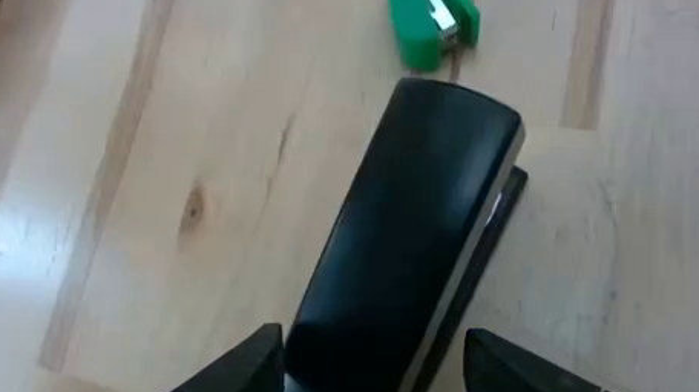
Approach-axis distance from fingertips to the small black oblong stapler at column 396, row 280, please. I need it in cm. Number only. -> 0.7
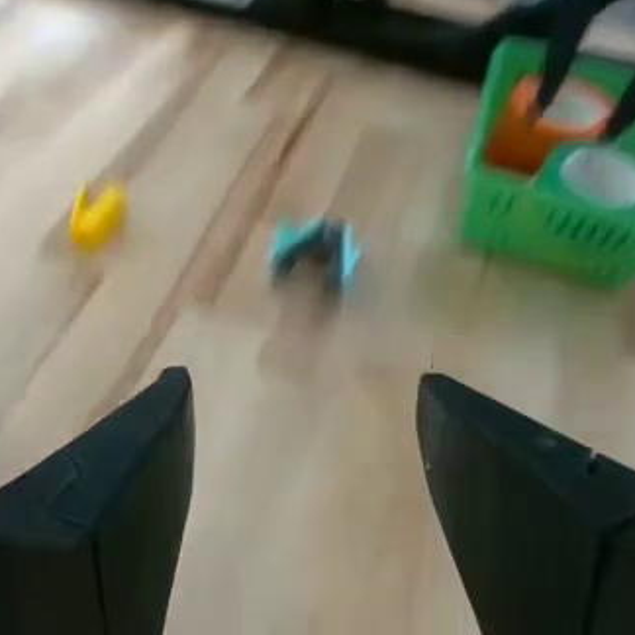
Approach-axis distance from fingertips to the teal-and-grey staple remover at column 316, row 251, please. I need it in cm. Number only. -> 22.7
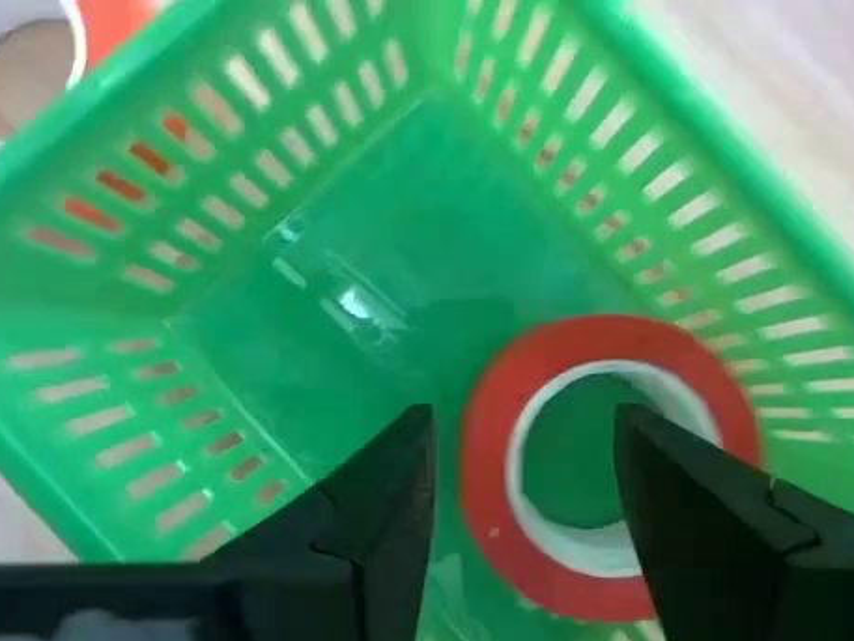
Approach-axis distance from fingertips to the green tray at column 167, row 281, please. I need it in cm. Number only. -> 3.3
